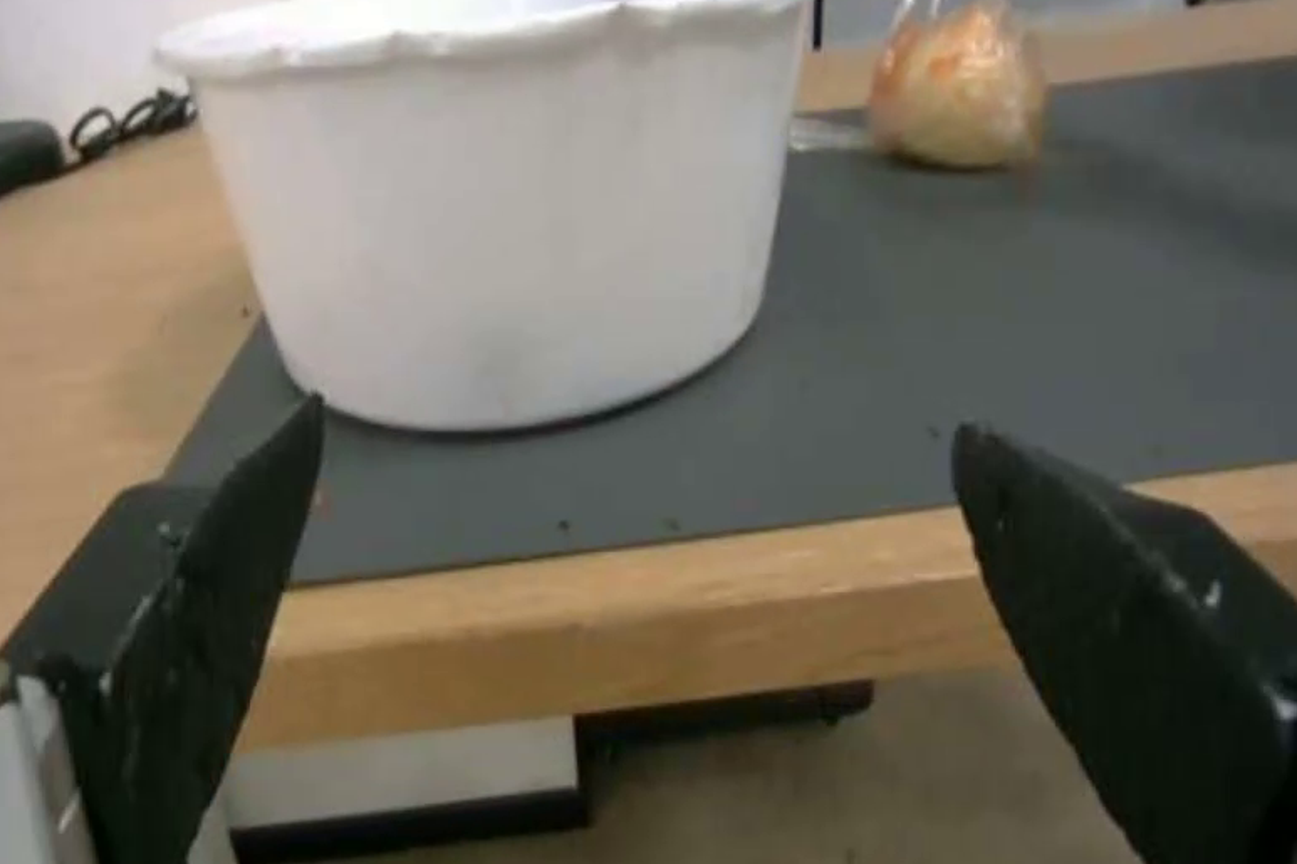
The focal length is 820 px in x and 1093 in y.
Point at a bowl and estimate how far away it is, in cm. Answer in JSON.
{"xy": [505, 175], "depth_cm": 21.4}
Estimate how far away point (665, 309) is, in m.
0.251
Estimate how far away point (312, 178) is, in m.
0.222
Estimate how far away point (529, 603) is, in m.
0.207
